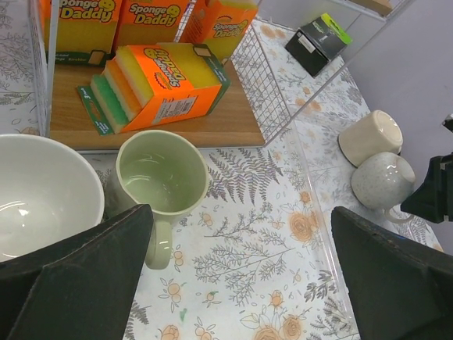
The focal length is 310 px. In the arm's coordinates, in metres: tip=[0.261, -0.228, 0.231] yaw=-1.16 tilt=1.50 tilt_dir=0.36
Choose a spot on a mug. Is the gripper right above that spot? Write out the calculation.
Mug: pixel (160, 171)
Where the gripper would land: (127, 299)
Offset right in the image ≈ 0.000 m
Offset up in the image ≈ 0.131 m
Image right, in the arm's axes = (cos(yaw), sin(yaw)) = (cos(-1.16), sin(-1.16)) = (0.399, -0.917)
Image up, in the arm's axes = (-sin(yaw), cos(yaw)) = (0.917, 0.399)
Move = offset right · image right + offset up · image up = 0.000 · (0.399, -0.917) + 0.131 · (0.917, 0.399) = (0.120, 0.052) m
Target = tip + move = (0.261, -0.228) + (0.120, 0.052) = (0.381, -0.176) m
Length of the move = √(0.120² + 0.052²) = 0.131 m
Lined up (within 0.02 m)? 0.131 ≥ 0.02, so no
